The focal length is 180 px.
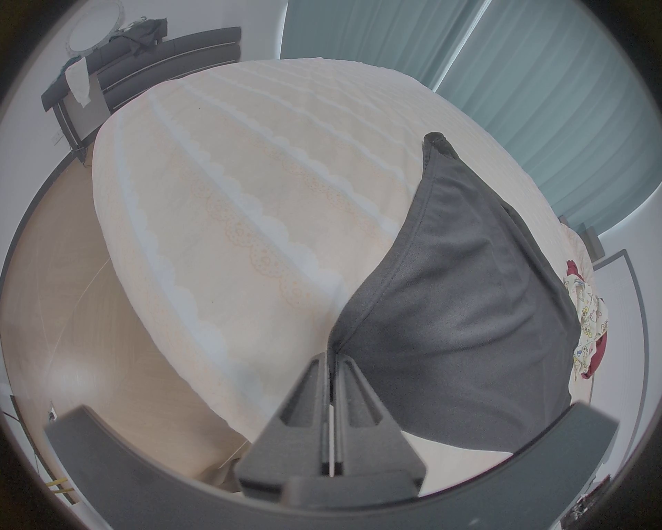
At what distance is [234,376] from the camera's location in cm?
8.6

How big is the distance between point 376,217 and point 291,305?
0.103 metres

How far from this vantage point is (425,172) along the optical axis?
202mm

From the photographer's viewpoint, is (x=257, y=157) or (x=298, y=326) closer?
(x=298, y=326)

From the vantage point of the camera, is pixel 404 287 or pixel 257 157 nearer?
pixel 404 287

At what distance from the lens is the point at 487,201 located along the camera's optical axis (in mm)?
201

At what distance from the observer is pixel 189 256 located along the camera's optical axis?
0.336ft

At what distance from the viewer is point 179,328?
0.088 meters

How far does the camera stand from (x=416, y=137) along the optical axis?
0.842 ft

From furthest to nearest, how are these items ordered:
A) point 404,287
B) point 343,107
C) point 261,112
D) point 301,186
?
1. point 343,107
2. point 261,112
3. point 301,186
4. point 404,287

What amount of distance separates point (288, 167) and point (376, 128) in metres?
0.181

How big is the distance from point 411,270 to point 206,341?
0.146 meters

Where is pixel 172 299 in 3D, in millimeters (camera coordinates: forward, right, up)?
(91, -101, -22)

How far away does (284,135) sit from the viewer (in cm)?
17.3

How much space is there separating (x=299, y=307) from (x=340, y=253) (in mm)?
48

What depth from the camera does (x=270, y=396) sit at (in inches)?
3.40

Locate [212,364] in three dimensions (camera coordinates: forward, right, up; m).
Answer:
(0.086, -0.068, -0.059)

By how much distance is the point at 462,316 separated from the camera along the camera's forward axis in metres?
0.122

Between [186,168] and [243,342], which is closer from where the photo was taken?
[243,342]

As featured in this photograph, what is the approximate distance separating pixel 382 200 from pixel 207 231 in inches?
5.99

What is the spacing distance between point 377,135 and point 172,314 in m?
0.305

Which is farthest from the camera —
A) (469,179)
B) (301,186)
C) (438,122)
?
(438,122)

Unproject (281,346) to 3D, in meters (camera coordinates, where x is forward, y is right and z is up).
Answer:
(0.098, -0.028, -0.048)
